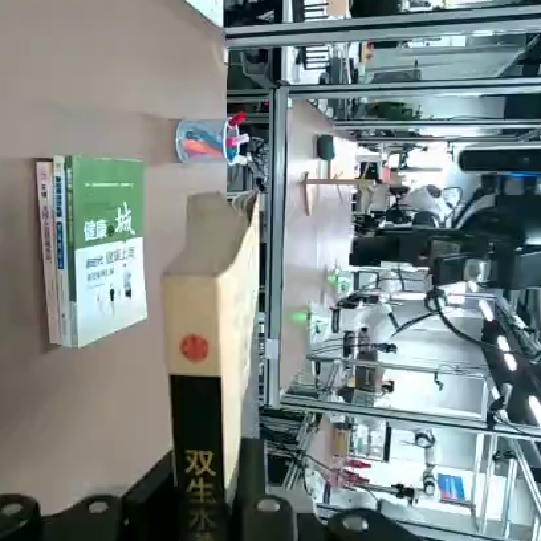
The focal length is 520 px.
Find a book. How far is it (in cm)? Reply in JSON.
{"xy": [211, 280], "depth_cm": 9.4}
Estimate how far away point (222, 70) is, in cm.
116.1
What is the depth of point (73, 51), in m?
0.66
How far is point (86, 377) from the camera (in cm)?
74.5
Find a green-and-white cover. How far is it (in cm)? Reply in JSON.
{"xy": [105, 264], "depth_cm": 69.2}
